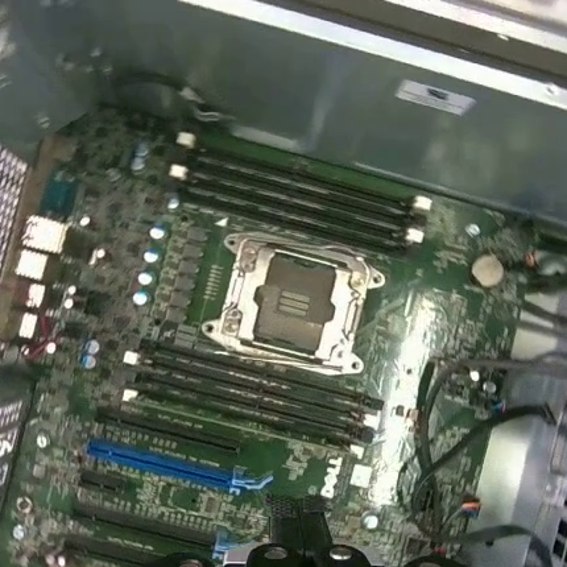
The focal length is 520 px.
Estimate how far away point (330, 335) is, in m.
0.324
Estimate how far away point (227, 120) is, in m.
0.308
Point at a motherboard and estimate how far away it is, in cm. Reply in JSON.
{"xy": [249, 302], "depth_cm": 32.0}
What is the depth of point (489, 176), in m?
0.285
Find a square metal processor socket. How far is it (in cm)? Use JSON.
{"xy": [296, 296], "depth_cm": 32.6}
